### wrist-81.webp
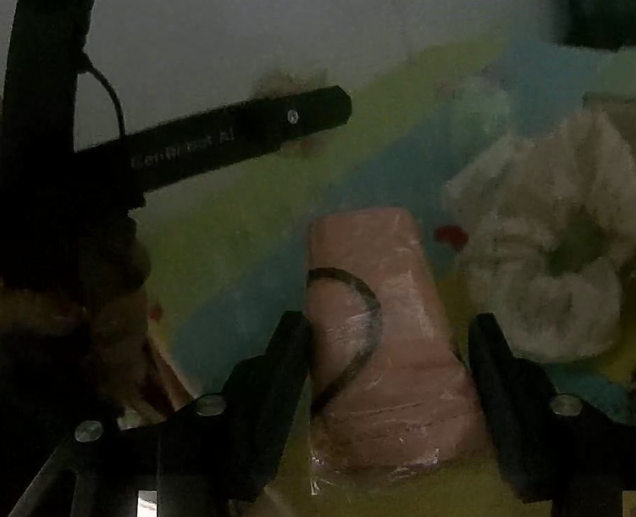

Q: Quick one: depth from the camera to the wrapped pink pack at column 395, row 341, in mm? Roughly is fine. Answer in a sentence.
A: The camera sees the wrapped pink pack at column 395, row 341 at a depth of 109 millimetres.
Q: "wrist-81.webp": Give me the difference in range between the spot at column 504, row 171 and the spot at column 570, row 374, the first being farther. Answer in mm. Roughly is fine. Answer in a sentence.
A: Behind the spot at column 570, row 374, at a greater camera distance, sits the spot at column 504, row 171, by 26 millimetres.
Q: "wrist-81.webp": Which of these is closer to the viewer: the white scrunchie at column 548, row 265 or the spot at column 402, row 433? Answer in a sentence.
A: Of the white scrunchie at column 548, row 265 and the spot at column 402, row 433, the one in front from the camera's view is the spot at column 402, row 433.
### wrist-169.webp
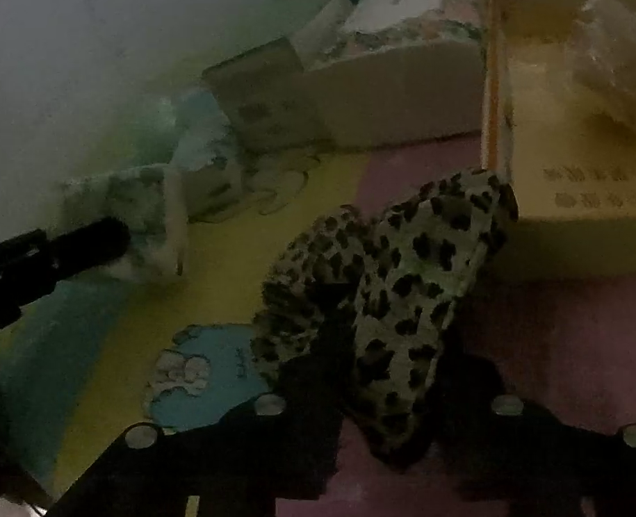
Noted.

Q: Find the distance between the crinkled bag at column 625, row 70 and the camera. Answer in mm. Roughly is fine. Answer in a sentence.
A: The distance between the camera and the crinkled bag at column 625, row 70 comes out to 126 millimetres.
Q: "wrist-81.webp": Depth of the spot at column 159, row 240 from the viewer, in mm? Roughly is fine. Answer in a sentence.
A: The spot at column 159, row 240 sits 371 millimetres from the camera.
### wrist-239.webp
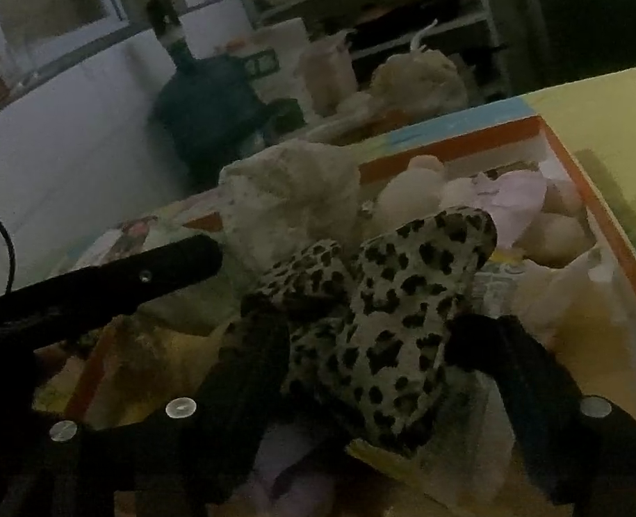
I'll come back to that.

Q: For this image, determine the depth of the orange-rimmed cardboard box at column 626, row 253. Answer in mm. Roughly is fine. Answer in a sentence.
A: Along the camera's viewing axis, the orange-rimmed cardboard box at column 626, row 253 is 133 millimetres out.
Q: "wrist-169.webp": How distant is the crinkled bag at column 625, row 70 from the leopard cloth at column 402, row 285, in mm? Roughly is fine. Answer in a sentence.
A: The leopard cloth at column 402, row 285 and the crinkled bag at column 625, row 70 sit about 131 millimetres from each other.
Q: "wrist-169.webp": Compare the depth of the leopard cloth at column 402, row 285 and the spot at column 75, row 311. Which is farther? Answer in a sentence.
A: Of the leopard cloth at column 402, row 285 and the spot at column 75, row 311, the one farther from the camera is the spot at column 75, row 311.
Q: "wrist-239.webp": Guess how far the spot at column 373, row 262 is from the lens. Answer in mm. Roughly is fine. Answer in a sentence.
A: Relative to the camera, the spot at column 373, row 262 sits at a depth of 126 millimetres.
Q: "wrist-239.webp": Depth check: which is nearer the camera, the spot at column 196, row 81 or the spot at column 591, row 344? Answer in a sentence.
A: Between the spot at column 196, row 81 and the spot at column 591, row 344, the one more in the foreground is the spot at column 591, row 344.
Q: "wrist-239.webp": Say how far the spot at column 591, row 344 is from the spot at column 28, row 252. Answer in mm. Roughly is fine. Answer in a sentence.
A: The real-world distance between the spot at column 591, row 344 and the spot at column 28, row 252 is approximately 793 millimetres.
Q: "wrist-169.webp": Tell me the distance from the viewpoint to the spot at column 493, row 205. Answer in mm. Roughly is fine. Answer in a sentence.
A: Seen from the camera, the spot at column 493, row 205 lies at a depth of 101 millimetres.
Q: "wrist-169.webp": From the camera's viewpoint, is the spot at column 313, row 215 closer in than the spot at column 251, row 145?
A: yes
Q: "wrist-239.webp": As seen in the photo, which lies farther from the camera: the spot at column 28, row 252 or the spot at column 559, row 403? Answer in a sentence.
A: Of the spot at column 28, row 252 and the spot at column 559, row 403, the one farther from the camera is the spot at column 28, row 252.
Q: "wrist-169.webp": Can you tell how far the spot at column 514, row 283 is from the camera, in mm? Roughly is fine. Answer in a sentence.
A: Relative to the camera, the spot at column 514, row 283 sits at a depth of 132 millimetres.
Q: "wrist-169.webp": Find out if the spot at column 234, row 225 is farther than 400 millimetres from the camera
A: no
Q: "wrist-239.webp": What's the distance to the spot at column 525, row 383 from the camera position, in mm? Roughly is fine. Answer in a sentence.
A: Relative to the camera, the spot at column 525, row 383 sits at a depth of 81 millimetres.
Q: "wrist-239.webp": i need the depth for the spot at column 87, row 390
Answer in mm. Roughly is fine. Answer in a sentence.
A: The spot at column 87, row 390 appears at a camera distance of 234 millimetres.
